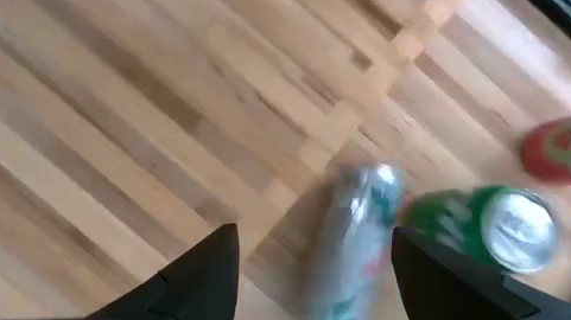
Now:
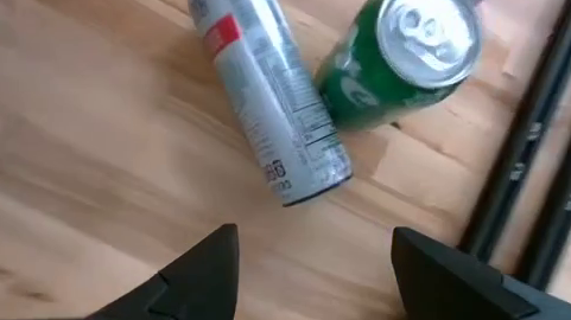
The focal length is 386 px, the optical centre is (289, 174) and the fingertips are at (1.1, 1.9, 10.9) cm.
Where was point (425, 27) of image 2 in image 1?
[516, 226]
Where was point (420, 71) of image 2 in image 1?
[507, 255]
